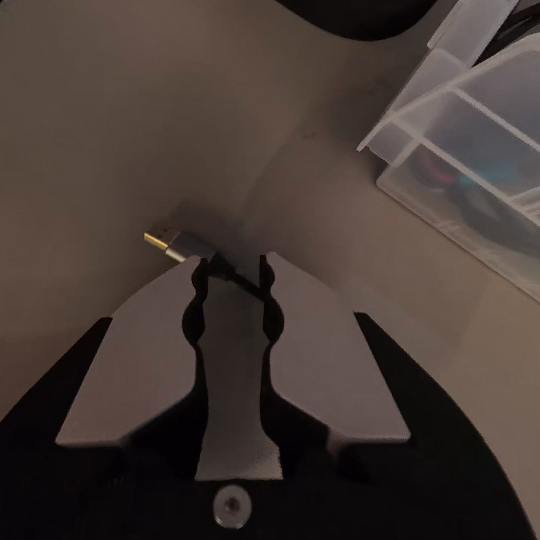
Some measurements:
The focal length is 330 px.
Quick one: depth of pixel (299,80) in centimetres? Reply in plain English.
From the lens, pixel (299,80) is about 18.0 cm away.
Determine whether pixel (328,376) is located at a distance greater than 16 cm from the camera. Write 1 for yes and 0 for no.
0
What distance is pixel (88,241) from the camera at in centimetres? Reply in plain English.
Looking through the camera, pixel (88,241) is about 15.5 cm away.
Let me check the distance from pixel (329,152) to pixel (299,80). Give it in centimetres. Reply in plain English.
The distance from pixel (329,152) to pixel (299,80) is 4.3 cm.
